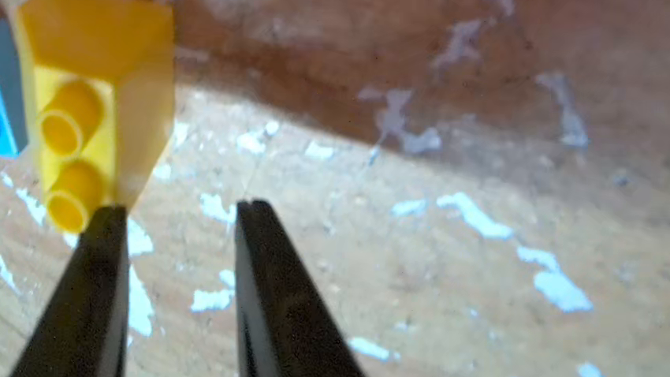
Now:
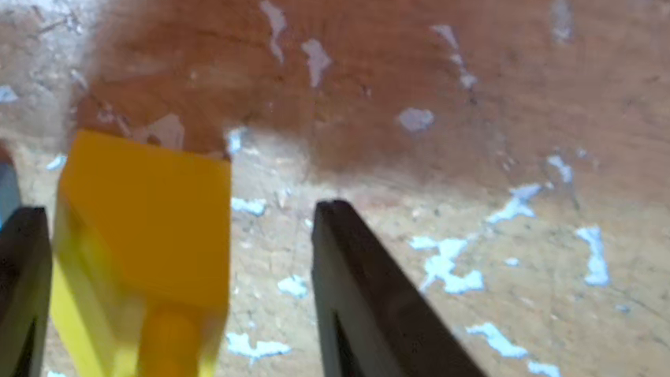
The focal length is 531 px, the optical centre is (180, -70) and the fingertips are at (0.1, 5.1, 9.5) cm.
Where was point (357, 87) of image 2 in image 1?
out of view
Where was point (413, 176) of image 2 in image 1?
[343, 15]
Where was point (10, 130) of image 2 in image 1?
out of view
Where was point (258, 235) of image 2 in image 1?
[210, 86]
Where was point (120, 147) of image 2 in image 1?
out of view
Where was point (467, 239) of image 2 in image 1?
[414, 88]
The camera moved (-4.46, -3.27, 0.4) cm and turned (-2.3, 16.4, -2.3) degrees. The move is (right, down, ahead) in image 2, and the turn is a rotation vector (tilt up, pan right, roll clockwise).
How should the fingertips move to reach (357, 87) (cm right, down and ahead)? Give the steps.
Same point in image 1: out of view, so can't triangulate
Depth by eye: about 9.8 cm
Right of the camera: about 3.3 cm
Down from the camera: about 2.7 cm
From the fingertips = (right, down, depth) - fingertips = (3.3, 2.7, 9.8) - (0.1, 5.1, 9.5) = (3.2, -2.4, 0.3) cm
Between the fingers? no
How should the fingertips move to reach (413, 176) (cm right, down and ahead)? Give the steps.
Same point in image 1: (343, 15)
Lens distortion: small
Corrected for the turn = (343, 15) rotated by (2.3, -16.4, 2.3) degrees = (183, -7)
Parallax in x = 183 - 413 = -230 px
Pixels from centre = 183 - 180 = 3 px
Depth = (focal length * move right - pixels from centre * move ahead) / parallax = (531 * (-4.46) - 3 * 0.4) / (-230) = (-2368.26 - 1.2) / (-230) = -2369.46 / (-230) = 10.3 cm
Right of the camera: about 4.5 cm
Down from the camera: about 4.5 cm
From the fingertips = (right, down, depth) - fingertips = (4.5, 4.5, 10.3) - (0.1, 5.1, 9.5) = (4.4, -0.6, 0.8) cm
Between the fingers? maybe
